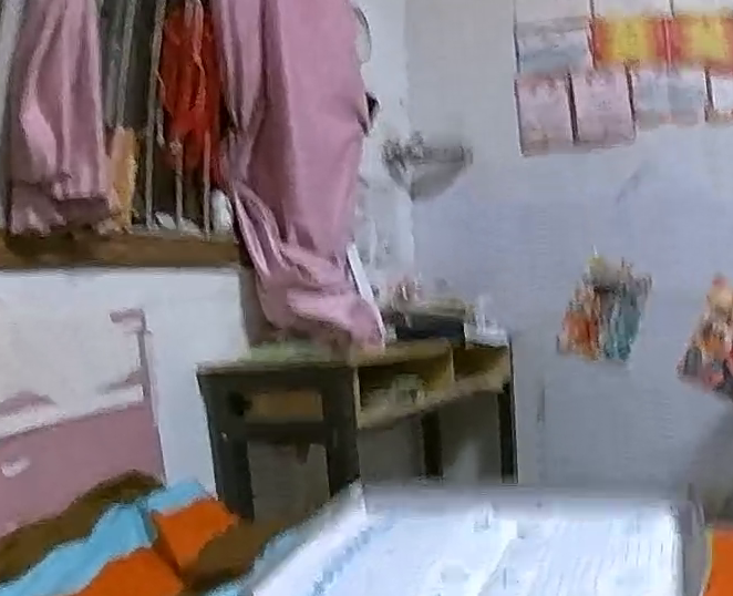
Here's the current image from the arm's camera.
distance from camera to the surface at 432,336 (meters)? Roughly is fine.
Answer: 1.86m.
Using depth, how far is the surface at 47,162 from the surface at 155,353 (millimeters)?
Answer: 504mm.
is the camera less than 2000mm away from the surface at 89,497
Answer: Yes.
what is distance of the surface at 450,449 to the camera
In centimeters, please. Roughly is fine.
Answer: 251cm.
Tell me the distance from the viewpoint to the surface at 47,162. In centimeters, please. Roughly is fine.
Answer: 107cm.
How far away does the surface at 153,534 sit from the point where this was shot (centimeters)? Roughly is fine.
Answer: 110cm.
